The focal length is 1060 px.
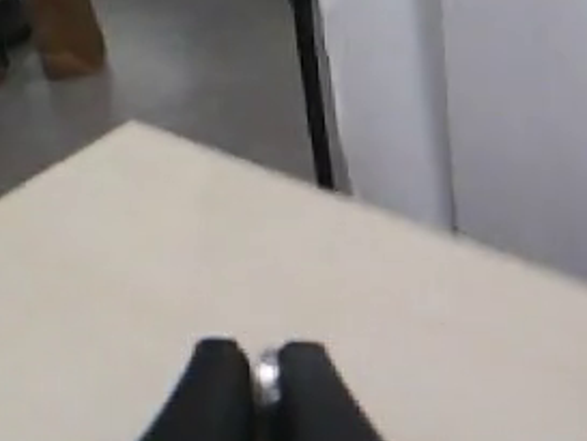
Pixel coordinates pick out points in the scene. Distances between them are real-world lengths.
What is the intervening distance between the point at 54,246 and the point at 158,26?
2.01 metres

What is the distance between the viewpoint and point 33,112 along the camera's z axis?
7.821 feet

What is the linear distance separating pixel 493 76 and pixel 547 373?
0.31 m

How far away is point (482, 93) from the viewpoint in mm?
843

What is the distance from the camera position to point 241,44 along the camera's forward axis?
2.54 meters

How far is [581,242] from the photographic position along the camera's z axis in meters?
0.86

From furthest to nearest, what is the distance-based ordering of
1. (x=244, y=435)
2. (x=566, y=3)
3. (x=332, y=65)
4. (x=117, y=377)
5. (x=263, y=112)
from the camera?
(x=263, y=112) → (x=332, y=65) → (x=566, y=3) → (x=117, y=377) → (x=244, y=435)

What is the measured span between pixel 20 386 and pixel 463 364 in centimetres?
26.2

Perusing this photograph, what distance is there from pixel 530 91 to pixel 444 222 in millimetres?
162

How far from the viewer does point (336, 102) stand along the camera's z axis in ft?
2.96

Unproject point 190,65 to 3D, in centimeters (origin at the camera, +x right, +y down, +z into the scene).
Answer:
(-24.4, -36.7, 248.1)

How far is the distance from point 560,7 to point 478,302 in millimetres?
243

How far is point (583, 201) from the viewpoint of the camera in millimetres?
837

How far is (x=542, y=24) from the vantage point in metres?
0.78

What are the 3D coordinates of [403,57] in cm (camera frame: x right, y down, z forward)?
(8.7, -13.0, 84.3)

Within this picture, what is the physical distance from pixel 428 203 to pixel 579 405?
36.8cm

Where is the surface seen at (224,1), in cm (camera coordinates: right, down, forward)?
(-18.1, -57.8, 275.5)

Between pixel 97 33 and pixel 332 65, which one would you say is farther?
pixel 97 33

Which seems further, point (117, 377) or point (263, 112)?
point (263, 112)

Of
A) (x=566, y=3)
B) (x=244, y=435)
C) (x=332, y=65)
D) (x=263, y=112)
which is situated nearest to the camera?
(x=244, y=435)

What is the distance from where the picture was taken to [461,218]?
36.63 inches

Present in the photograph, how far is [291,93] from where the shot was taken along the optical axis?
2.29 meters

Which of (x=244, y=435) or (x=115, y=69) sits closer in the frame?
(x=244, y=435)
